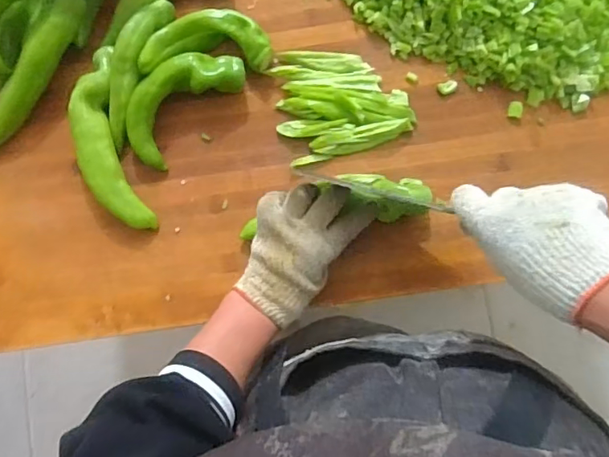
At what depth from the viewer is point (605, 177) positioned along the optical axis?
0.572m

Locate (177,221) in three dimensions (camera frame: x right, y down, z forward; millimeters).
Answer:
(-139, -8, 563)

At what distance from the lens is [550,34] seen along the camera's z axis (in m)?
0.544

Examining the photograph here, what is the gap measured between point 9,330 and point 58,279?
0.073 meters

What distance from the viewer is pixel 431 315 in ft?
3.570

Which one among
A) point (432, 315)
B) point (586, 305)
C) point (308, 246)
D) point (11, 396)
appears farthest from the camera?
point (11, 396)

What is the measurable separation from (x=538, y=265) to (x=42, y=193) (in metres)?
0.508

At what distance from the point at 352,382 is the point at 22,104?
45.8cm

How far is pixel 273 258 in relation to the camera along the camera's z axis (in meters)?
0.498

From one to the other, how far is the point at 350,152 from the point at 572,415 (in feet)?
1.020

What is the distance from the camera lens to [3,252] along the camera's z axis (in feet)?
1.863

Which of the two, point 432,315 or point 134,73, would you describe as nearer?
point 134,73

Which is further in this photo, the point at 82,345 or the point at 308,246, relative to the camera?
the point at 82,345

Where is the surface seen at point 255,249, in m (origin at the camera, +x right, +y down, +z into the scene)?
(-0.050, 0.021, 0.520)

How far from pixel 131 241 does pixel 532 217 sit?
0.394 meters

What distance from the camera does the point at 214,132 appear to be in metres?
0.574

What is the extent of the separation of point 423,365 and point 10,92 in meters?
0.498

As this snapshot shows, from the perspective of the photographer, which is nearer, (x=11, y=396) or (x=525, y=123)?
(x=525, y=123)

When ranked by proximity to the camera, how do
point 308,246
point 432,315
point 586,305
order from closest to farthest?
point 586,305 < point 308,246 < point 432,315

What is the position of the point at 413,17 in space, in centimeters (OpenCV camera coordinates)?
(11.5, -22.6, 56.5)

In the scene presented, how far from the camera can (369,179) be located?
54.3 centimetres

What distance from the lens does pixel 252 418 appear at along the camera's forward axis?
1.401 feet

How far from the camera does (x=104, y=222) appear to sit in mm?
567
